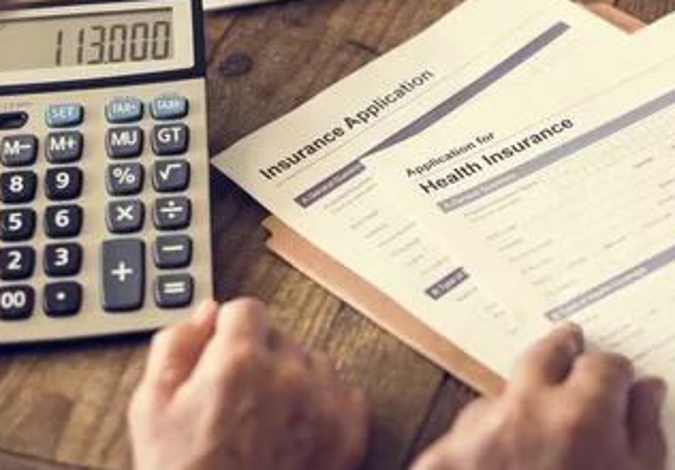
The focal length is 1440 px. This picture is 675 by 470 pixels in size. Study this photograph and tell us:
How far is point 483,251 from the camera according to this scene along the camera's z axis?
711mm

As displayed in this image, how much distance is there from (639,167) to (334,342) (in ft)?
0.62

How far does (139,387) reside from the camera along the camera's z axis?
2.18ft

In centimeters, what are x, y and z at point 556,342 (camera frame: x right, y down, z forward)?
(10, 5, 65)

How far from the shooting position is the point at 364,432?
2.11 feet

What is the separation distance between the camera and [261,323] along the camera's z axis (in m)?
0.67

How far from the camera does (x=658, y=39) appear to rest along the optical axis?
0.81 metres

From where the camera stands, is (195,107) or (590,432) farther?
(195,107)

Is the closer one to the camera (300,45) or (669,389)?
(669,389)

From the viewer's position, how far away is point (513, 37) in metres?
0.82

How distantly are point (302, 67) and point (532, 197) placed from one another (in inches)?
6.5

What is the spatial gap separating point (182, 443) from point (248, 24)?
0.98 feet

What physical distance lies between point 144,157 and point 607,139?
0.24 m

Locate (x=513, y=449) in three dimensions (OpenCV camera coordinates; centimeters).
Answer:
(8, 9, 61)

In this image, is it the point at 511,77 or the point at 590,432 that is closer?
the point at 590,432

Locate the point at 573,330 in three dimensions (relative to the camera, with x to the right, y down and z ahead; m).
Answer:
(0.11, 0.04, 0.66)

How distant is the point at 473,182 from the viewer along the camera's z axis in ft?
2.45

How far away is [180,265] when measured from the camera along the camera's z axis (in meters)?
0.71

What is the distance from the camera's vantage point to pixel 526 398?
0.63 meters

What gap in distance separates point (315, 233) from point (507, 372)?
13cm

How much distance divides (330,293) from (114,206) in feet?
0.38
